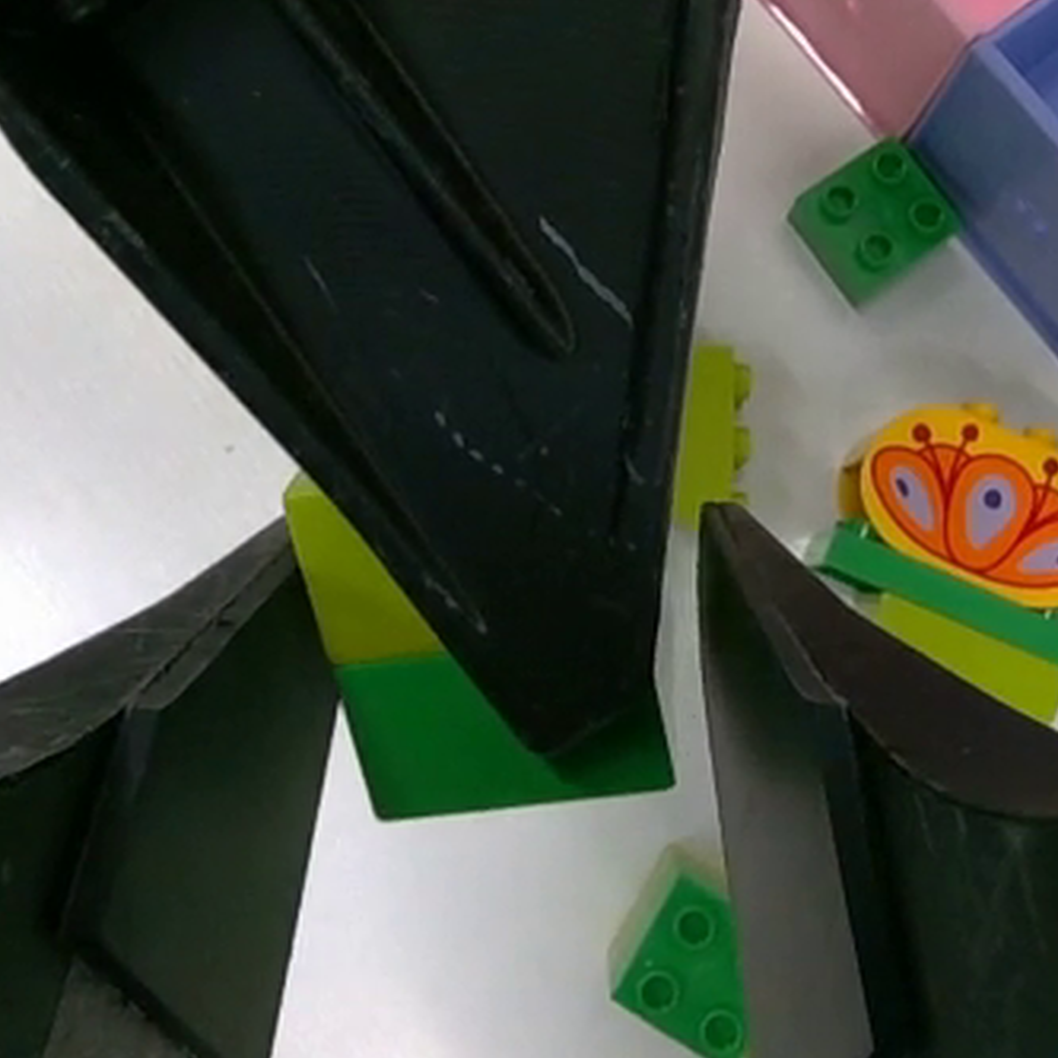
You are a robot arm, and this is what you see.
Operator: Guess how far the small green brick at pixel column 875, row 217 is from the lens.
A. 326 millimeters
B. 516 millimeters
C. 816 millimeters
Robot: A
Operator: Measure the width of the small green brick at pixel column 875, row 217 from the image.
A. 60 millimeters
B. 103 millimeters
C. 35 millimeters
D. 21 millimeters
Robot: C
